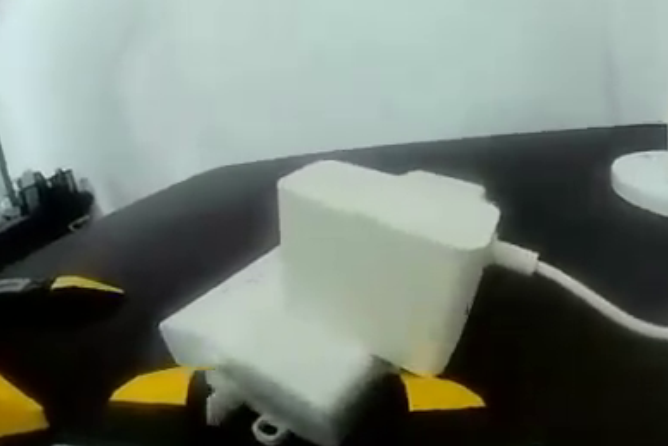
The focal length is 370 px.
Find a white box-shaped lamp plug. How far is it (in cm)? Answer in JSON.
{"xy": [384, 252], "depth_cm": 9.2}
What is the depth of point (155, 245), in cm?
36.0
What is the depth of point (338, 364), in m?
0.11
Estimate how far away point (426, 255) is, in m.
0.09
